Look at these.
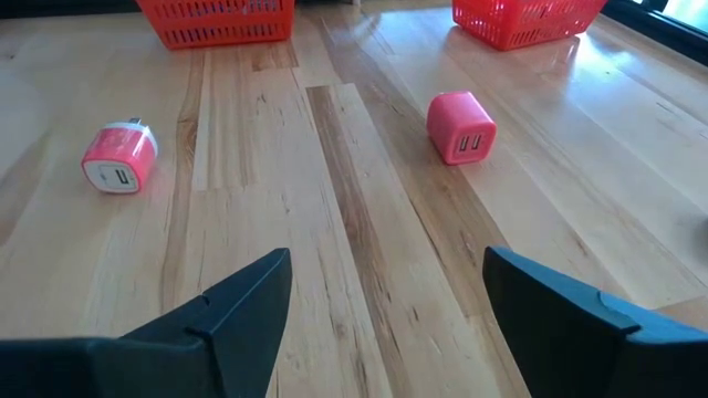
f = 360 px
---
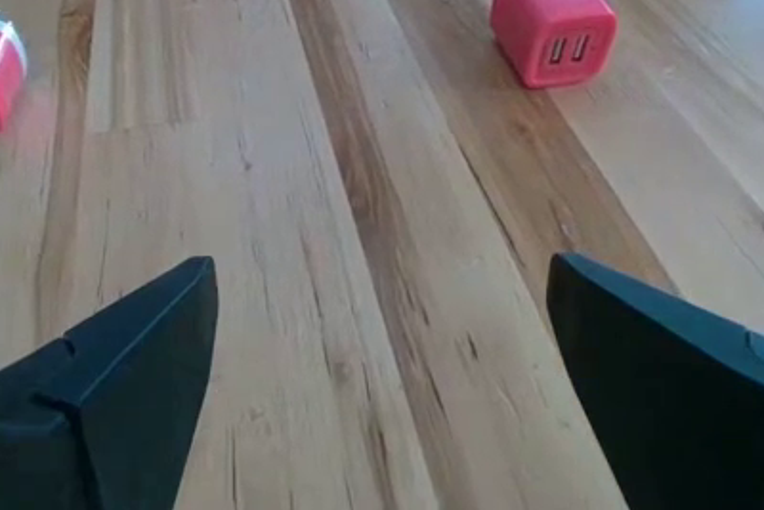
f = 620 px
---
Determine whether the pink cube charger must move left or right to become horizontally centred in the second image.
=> left
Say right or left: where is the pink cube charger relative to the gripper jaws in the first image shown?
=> right
